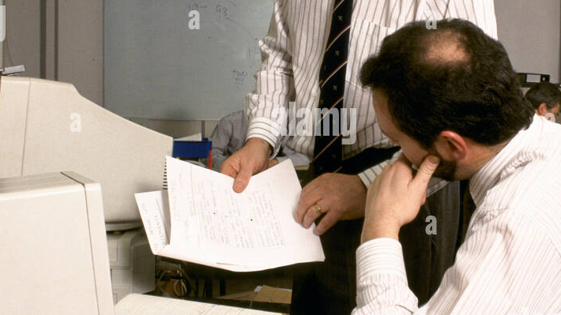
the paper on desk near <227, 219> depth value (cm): 157
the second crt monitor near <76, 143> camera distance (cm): 194
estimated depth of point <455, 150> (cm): 142
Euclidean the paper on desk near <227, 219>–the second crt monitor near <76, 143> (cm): 52
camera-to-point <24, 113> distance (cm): 185
